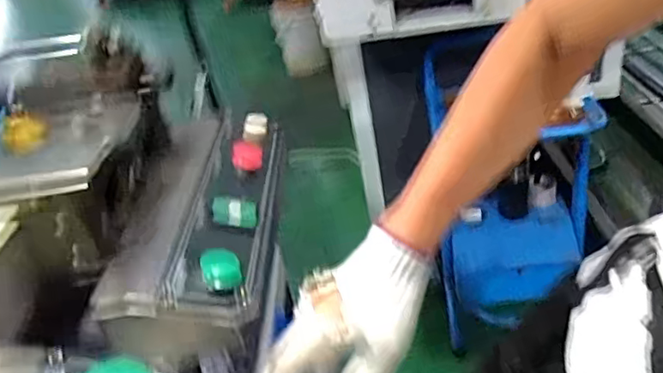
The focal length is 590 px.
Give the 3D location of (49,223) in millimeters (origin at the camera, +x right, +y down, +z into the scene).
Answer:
(-280, 37, 637)

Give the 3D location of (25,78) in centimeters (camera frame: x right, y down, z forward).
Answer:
(-39.3, -14.1, 82.2)

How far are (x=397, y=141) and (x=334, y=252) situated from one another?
426 mm

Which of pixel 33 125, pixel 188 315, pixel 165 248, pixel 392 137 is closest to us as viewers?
pixel 188 315

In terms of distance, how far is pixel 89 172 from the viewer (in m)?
0.619

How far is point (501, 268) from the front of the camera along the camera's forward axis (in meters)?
1.529

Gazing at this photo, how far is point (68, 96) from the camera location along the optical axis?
2.768 feet

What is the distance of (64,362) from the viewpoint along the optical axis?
42.6 centimetres

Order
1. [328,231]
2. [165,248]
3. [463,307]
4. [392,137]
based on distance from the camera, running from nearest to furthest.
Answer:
[165,248], [463,307], [392,137], [328,231]

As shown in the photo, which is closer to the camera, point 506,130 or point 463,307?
point 506,130

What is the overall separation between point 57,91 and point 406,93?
93.1 centimetres

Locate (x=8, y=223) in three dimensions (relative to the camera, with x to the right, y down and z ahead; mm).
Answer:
(-315, 36, 628)

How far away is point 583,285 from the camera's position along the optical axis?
0.548m

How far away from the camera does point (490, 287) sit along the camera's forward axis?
1529 millimetres

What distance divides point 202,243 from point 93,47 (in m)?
0.301

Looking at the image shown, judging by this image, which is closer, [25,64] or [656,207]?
[25,64]

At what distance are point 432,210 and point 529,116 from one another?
0.112 metres

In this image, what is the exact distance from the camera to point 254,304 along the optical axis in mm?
643

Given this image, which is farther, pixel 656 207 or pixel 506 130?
pixel 656 207

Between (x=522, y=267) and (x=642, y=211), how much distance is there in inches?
24.28

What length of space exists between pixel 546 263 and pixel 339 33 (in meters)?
0.828

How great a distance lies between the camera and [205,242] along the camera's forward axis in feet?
2.286

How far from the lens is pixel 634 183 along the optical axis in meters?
1.837
